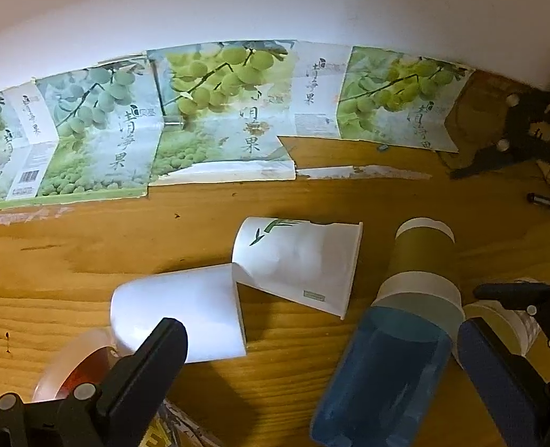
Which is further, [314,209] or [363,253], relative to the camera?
[314,209]

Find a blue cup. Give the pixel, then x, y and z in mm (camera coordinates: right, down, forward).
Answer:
(386, 382), at (65, 96, 170)

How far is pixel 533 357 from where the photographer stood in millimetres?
219

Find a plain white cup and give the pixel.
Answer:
(183, 313)

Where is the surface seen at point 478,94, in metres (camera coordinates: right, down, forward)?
(0.262, -0.174, 0.342)

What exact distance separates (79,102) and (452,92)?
1.504ft

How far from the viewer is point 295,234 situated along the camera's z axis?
22.2 centimetres

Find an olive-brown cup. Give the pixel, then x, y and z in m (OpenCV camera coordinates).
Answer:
(421, 253), at (0.105, 0.022, 0.218)

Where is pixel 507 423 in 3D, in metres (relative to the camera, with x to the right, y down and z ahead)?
(0.060, 0.054, 0.057)

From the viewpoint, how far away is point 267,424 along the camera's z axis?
202 millimetres

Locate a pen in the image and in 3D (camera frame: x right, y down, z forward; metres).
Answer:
(548, 202), at (0.361, -0.029, 0.319)

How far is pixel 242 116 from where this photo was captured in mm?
372

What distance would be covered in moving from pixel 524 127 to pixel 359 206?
0.187 m

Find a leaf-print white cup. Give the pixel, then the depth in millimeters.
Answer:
(302, 263), 210 millimeters

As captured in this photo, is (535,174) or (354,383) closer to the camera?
(354,383)

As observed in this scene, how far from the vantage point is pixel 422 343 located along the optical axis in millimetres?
179

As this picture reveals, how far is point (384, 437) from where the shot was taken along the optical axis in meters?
0.155

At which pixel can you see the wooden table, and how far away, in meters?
(53, 255), 0.268 meters

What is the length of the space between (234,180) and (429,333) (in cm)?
22.6

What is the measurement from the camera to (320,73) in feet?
1.074

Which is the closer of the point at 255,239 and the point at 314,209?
the point at 255,239

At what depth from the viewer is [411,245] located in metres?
0.229

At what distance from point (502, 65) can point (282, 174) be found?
0.313 m
